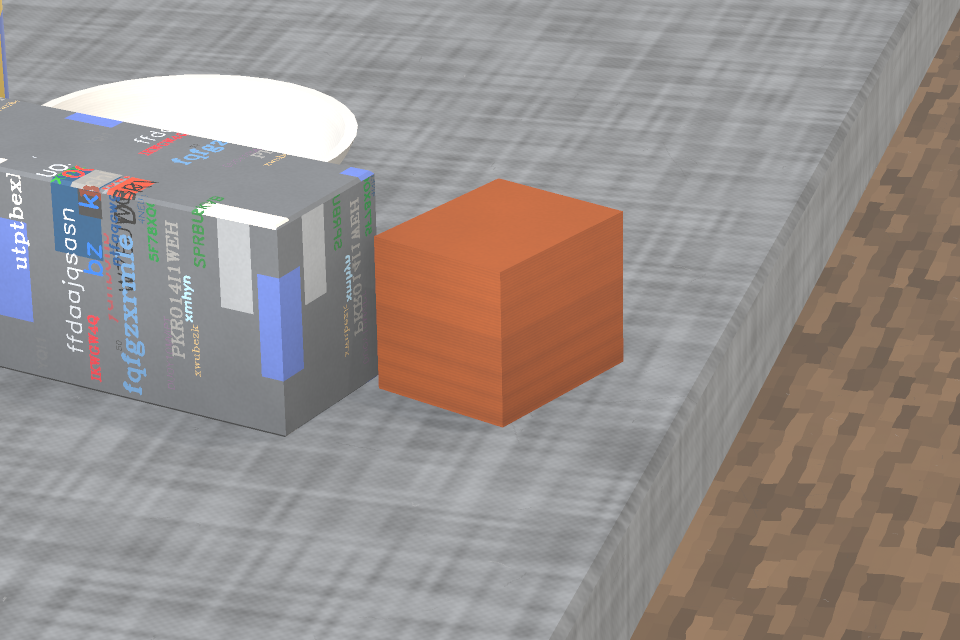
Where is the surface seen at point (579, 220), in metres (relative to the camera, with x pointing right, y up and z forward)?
(0.021, 0.021, 0.756)

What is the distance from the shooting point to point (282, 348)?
0.73 m

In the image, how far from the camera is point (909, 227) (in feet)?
11.01

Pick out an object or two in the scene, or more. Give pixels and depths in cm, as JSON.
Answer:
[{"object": "block", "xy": [499, 300], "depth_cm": 73.2}]

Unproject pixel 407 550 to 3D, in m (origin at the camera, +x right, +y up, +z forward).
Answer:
(-0.014, -0.045, 0.692)

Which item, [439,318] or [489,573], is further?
[439,318]

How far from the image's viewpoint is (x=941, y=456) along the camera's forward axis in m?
2.89

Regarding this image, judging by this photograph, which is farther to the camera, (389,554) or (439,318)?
(439,318)

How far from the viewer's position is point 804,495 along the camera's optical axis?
282.9 cm

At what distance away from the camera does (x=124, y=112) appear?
886 millimetres

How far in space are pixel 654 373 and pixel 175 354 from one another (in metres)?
0.10

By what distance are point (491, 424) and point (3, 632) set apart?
0.13m

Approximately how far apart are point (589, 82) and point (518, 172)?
0.229 ft

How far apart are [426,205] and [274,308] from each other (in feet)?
0.46

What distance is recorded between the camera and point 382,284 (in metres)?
0.75

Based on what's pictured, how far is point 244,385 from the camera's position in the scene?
741 millimetres

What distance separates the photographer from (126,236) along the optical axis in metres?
0.74

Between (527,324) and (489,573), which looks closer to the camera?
(489,573)
